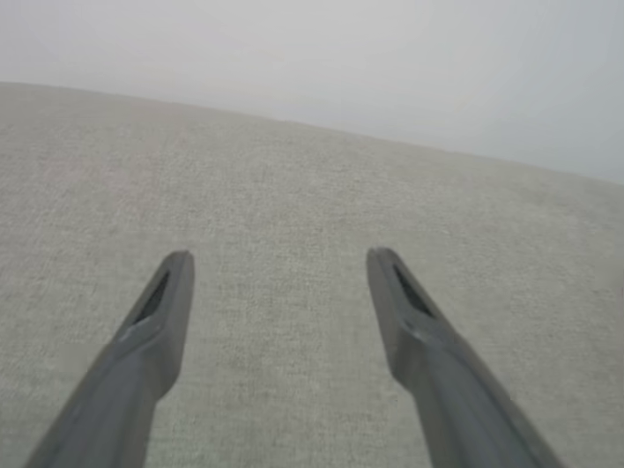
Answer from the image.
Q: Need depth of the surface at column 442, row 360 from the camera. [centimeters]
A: 7
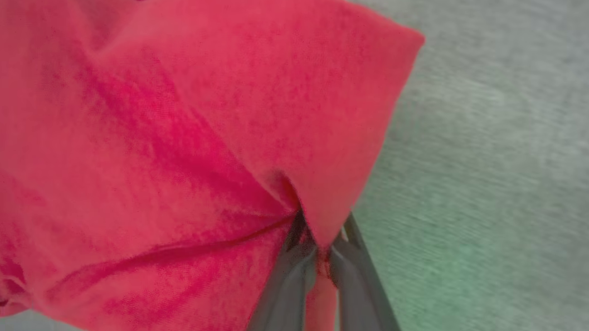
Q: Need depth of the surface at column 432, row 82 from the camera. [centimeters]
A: 11
